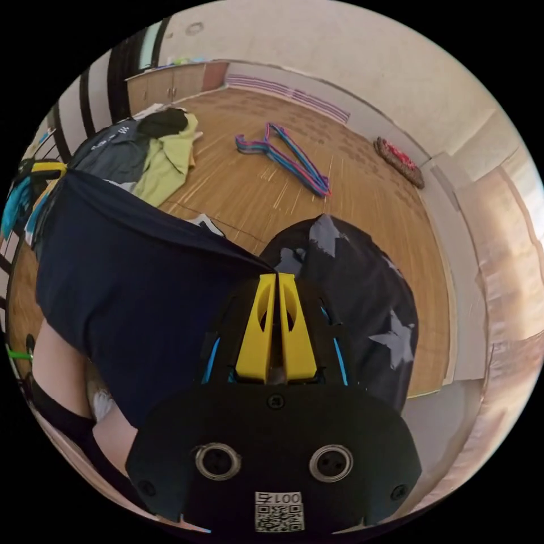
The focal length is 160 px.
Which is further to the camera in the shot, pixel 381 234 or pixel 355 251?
pixel 381 234

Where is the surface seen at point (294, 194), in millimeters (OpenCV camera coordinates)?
(64, -241, 435)

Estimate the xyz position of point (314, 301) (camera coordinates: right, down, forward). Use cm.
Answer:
(2.4, 1.5, 9.0)

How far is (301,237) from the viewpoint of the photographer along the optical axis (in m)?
0.238

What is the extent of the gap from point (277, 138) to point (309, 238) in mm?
633

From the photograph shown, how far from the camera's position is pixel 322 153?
61.7cm

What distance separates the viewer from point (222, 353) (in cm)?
6.4

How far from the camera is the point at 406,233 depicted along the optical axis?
1.957 feet

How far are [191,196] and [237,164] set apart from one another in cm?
19.7

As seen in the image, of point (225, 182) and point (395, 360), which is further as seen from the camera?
point (225, 182)

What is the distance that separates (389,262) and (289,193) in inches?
13.02

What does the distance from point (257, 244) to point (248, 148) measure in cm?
36.8

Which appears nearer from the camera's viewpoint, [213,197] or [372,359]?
[372,359]

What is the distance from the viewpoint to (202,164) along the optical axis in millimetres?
379

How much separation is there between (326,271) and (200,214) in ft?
0.920

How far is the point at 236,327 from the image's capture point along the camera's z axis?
77 millimetres

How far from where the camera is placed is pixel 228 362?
0.200ft

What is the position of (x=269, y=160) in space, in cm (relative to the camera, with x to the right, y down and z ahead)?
(-1.2, -39.9, 46.5)

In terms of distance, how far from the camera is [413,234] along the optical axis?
0.634 meters

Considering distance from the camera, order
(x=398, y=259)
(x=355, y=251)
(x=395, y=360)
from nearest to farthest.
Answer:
(x=395, y=360) < (x=355, y=251) < (x=398, y=259)

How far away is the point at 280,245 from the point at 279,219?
148 millimetres

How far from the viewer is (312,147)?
0.609 m

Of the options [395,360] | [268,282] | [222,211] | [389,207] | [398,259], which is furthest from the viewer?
[389,207]
